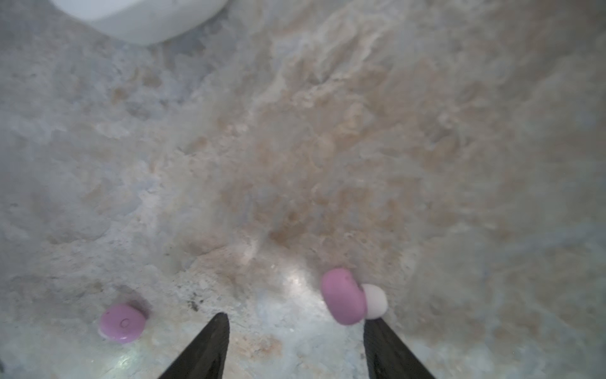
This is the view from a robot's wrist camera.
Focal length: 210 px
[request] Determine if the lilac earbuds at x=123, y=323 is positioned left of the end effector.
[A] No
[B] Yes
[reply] [B] Yes
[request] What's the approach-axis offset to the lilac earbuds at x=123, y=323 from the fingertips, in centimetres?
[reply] 1.1 cm.
